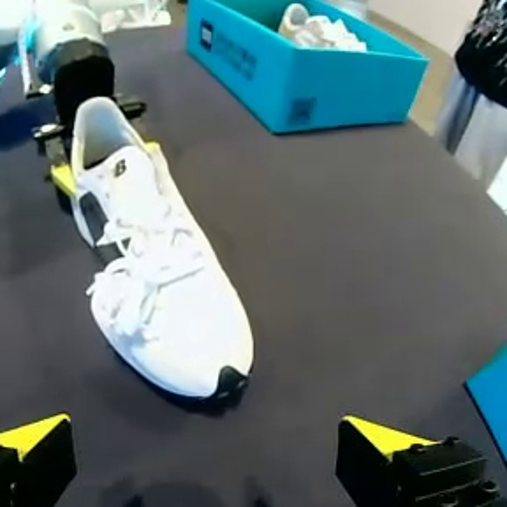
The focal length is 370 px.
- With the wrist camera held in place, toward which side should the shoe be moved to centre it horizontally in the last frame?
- right
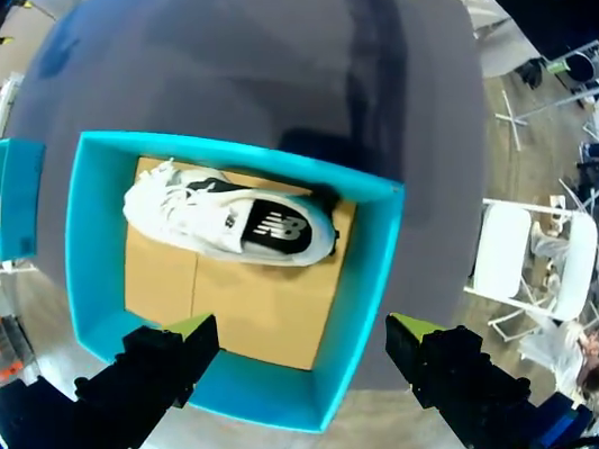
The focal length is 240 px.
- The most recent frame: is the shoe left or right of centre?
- left
